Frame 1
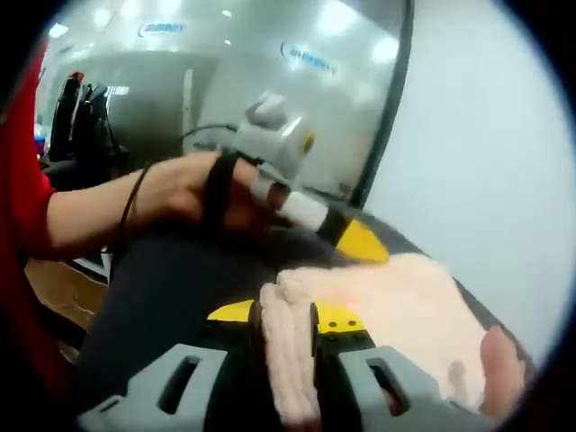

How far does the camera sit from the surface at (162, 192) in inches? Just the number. 6.6
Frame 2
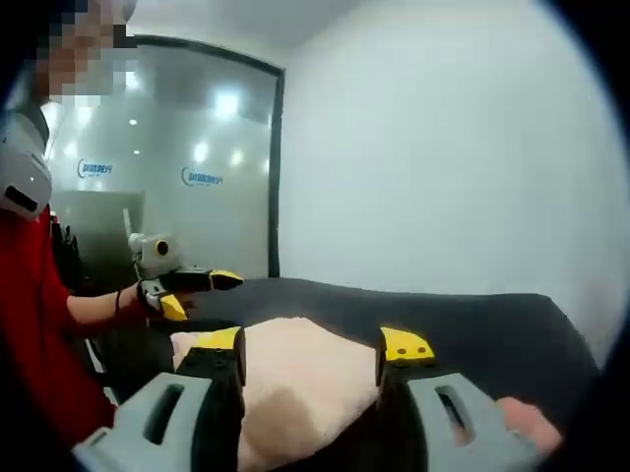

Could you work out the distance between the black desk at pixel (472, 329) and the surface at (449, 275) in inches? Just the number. 12.4
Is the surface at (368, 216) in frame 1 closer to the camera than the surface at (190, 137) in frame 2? yes
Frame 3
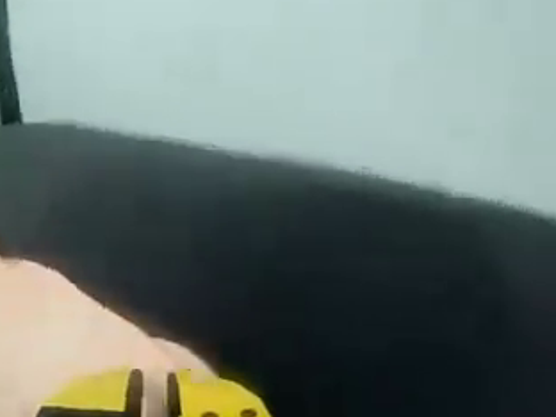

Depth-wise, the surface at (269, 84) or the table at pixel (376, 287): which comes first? table at pixel (376, 287)
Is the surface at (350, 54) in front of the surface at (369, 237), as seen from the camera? no
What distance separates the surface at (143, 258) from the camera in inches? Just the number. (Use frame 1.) 5.3
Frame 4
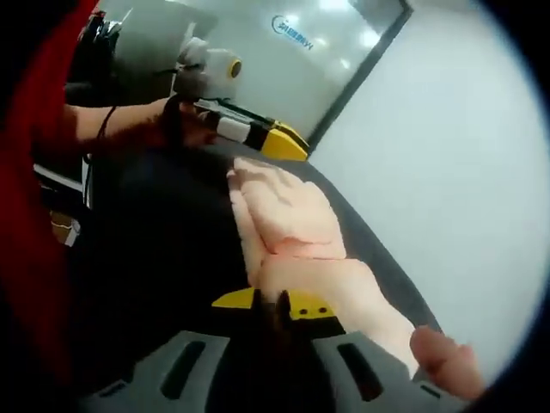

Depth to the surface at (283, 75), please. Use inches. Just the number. 28.2
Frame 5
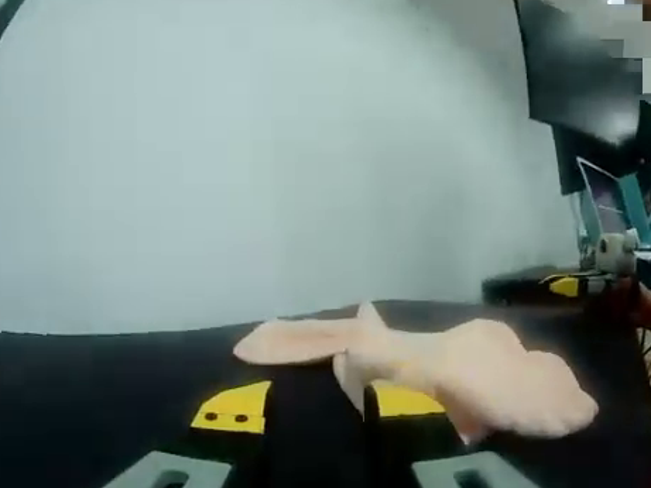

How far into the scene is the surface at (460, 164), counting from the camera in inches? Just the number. 49.0
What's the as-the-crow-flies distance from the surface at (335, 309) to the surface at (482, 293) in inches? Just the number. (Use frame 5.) 35.7
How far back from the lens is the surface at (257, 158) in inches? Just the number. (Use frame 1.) 6.8
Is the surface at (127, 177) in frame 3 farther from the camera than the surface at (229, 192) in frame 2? no
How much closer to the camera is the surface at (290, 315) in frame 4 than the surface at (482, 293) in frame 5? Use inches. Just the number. 48.3
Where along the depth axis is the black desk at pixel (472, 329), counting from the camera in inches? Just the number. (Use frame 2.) 9.5
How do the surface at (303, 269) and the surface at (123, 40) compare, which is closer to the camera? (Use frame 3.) surface at (303, 269)
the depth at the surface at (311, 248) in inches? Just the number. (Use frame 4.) 8.0
